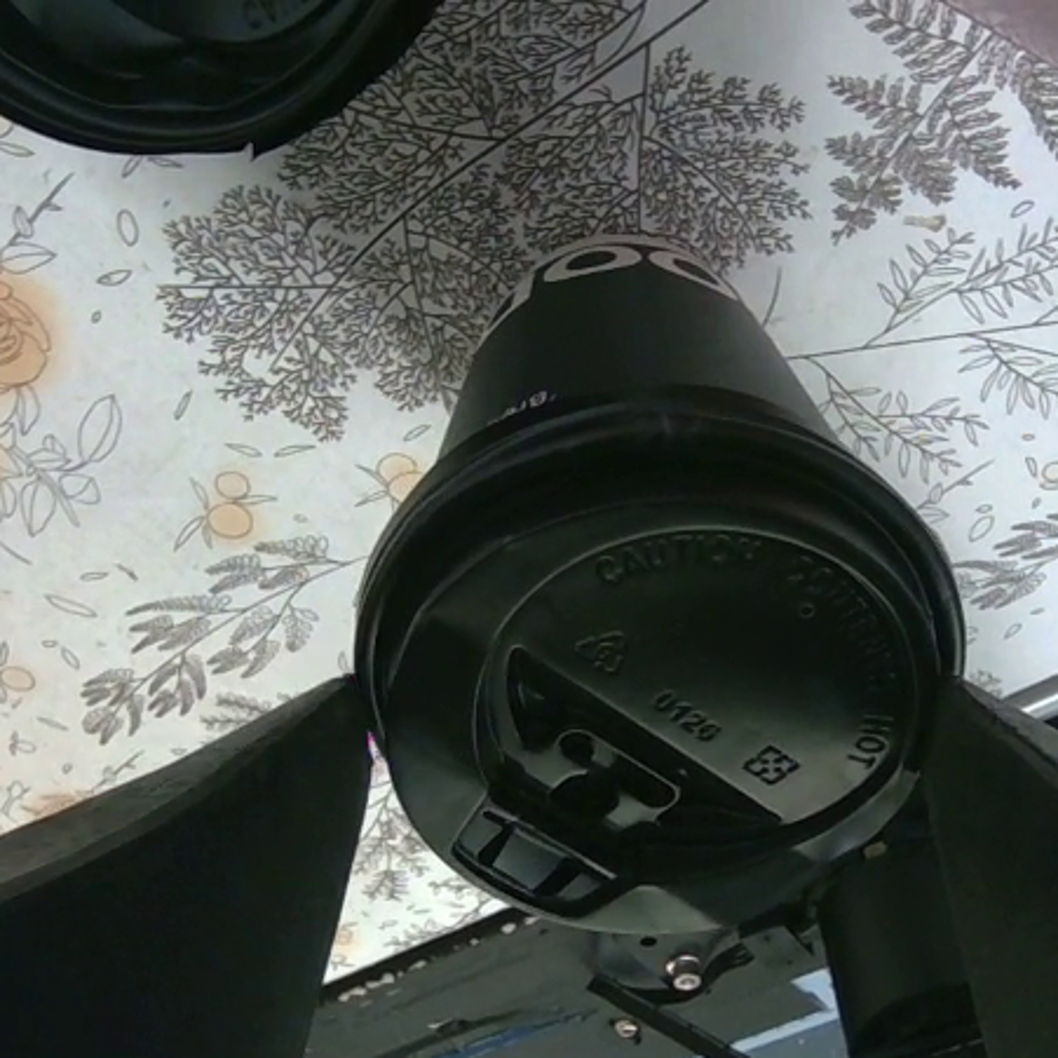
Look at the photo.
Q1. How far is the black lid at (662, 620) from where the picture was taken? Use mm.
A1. 130 millimetres

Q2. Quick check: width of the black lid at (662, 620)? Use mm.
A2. 79 millimetres

